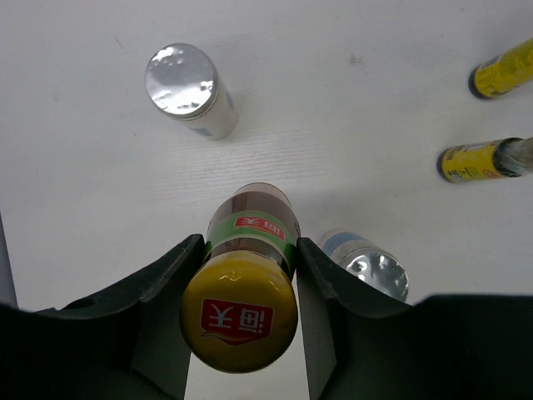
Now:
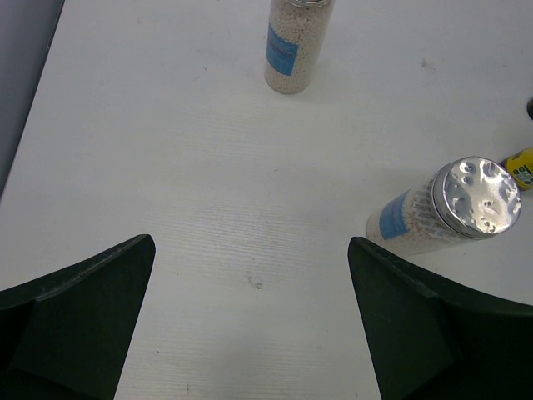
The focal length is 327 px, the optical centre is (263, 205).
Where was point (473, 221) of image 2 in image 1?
hidden
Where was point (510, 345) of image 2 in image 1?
on the gripper
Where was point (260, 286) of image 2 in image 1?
hidden
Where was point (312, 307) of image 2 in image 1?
hidden
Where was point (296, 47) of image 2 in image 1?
[203, 127]
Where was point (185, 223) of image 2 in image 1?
hidden
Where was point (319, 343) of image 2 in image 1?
[293, 352]
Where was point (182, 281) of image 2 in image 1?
hidden
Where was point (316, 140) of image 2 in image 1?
[256, 180]
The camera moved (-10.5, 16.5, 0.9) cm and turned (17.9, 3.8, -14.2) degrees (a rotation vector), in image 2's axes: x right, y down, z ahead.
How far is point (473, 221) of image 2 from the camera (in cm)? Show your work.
Same point in image 1: hidden, so can't triangulate
Depth ≈ 21.1 cm
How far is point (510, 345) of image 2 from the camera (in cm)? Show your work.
Same point in image 1: it moves with the camera, so can't triangulate
Depth ≈ 5.5 cm
